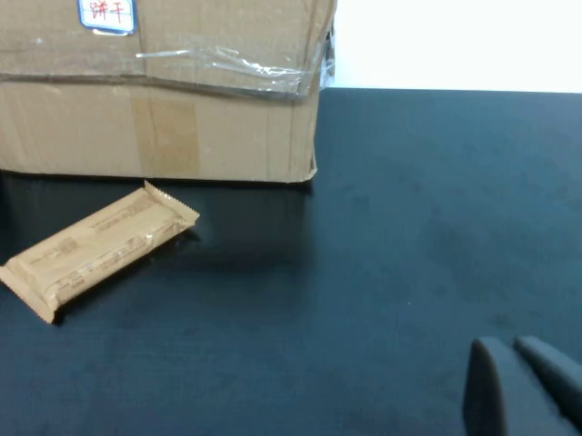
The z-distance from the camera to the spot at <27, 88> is 40.9 centimeters.
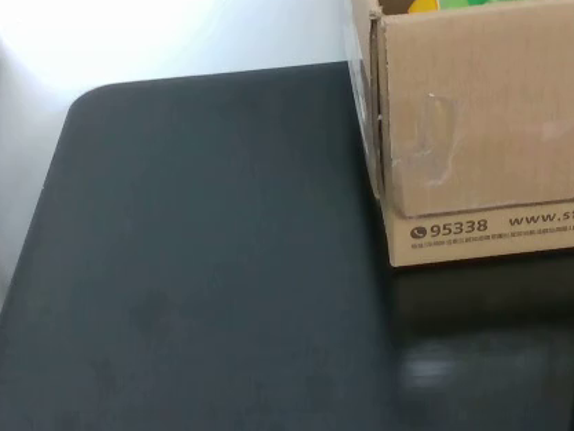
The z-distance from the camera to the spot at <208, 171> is 50.4 centimeters.
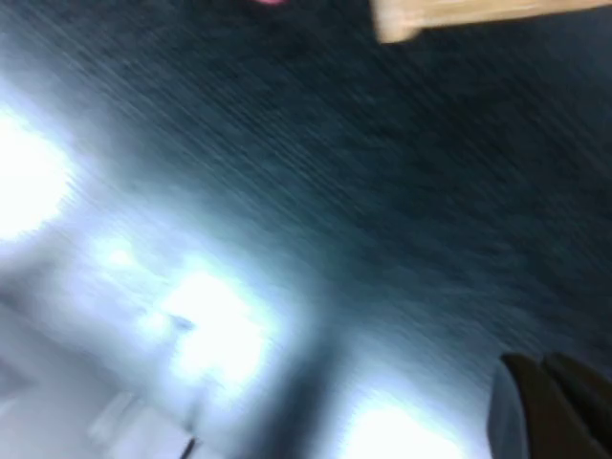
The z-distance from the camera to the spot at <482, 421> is 31.2 centimeters.
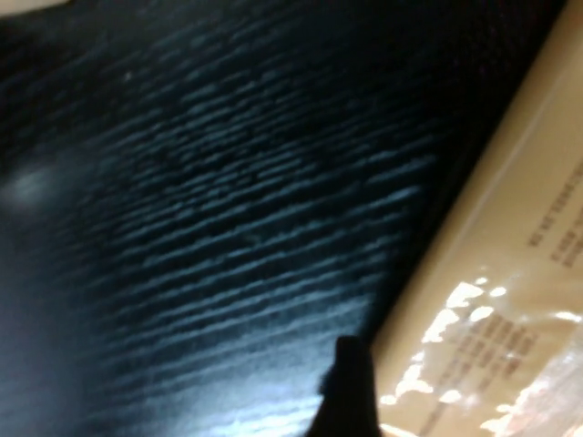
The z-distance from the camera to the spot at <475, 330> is 13.5 centimeters.
